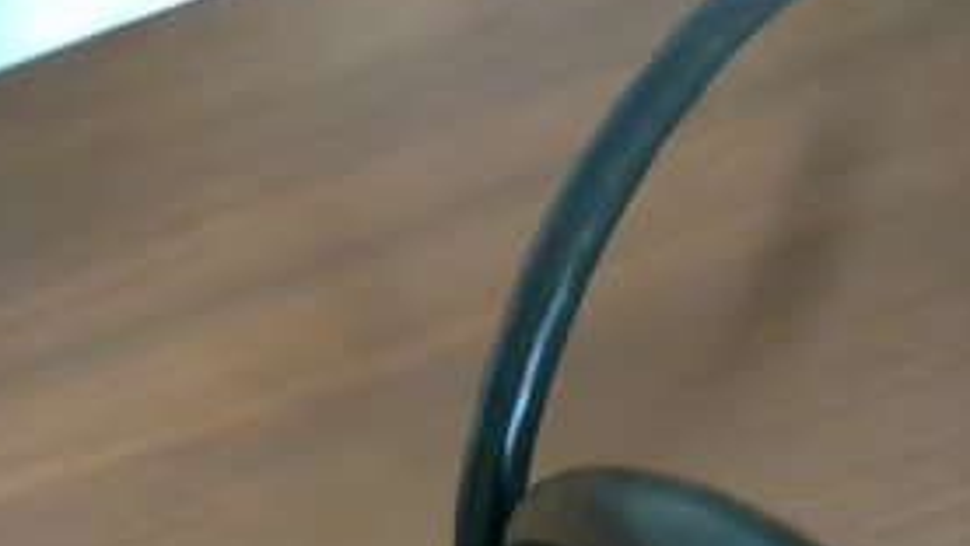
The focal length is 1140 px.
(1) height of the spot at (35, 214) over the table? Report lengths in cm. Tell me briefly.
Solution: Its height is 0.0 centimeters.
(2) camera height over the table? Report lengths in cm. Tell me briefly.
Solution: It's 33.2 centimeters up.
